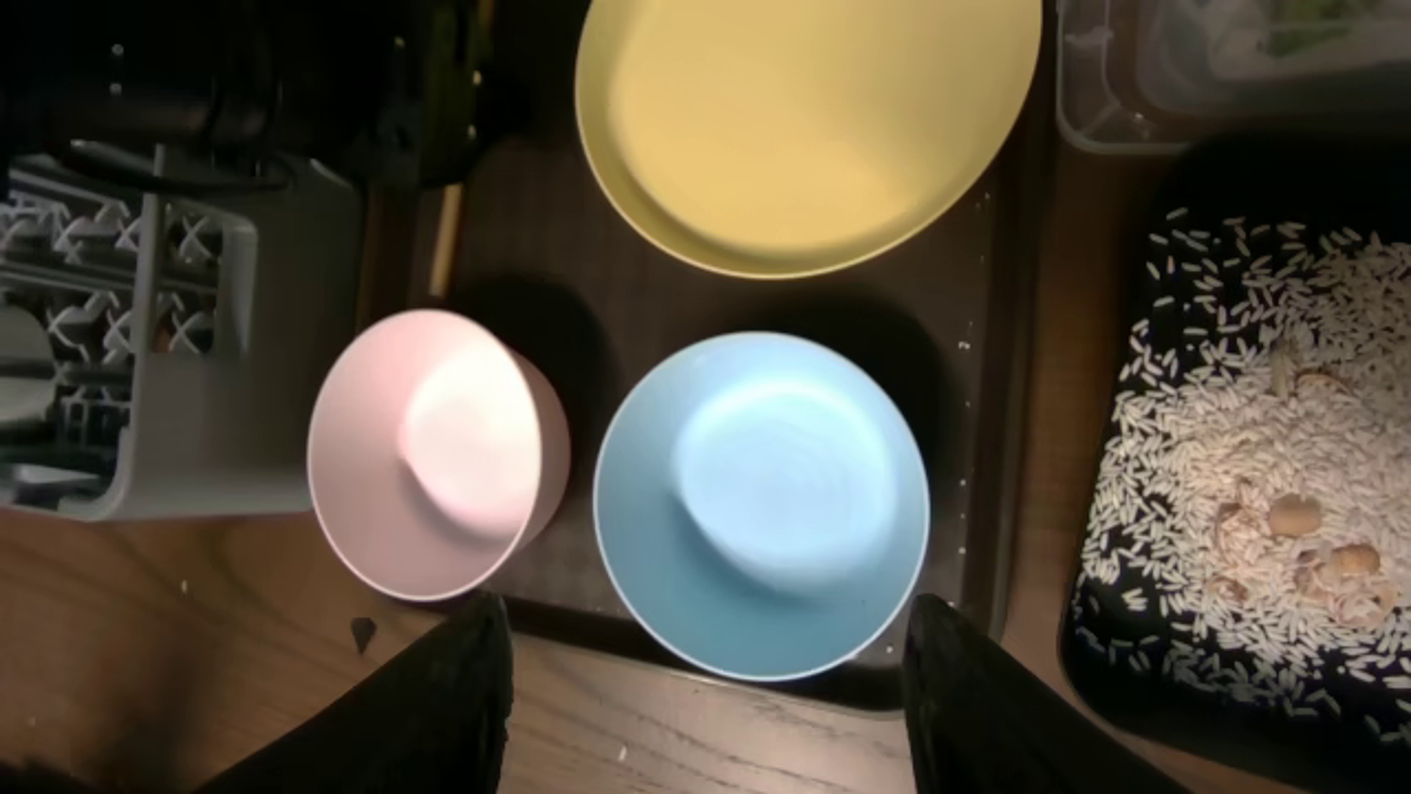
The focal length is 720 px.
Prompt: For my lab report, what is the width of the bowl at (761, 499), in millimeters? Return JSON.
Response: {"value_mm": 118}

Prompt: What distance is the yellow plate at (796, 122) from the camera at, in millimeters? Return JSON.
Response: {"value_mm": 298}

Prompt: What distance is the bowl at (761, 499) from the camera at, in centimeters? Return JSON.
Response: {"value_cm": 29.2}

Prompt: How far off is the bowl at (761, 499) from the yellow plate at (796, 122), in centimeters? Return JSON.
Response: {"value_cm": 15.7}

